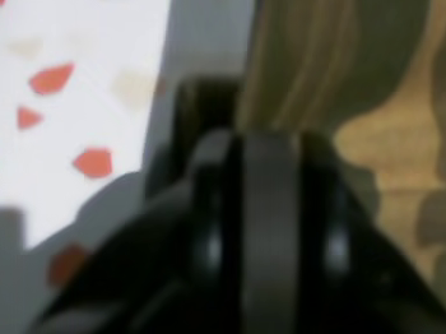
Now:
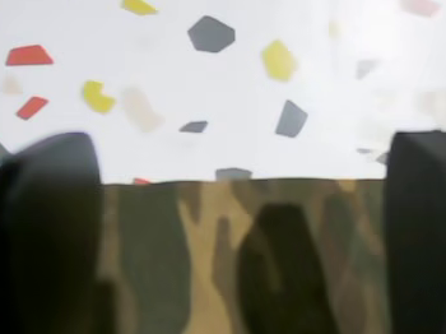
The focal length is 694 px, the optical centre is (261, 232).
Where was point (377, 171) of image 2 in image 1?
out of view
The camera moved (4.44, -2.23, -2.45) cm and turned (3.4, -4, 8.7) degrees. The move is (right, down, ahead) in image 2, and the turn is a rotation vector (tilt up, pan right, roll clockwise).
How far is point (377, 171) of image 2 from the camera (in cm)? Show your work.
Same point in image 1: out of view, so can't triangulate
Depth ≈ 19.4 cm
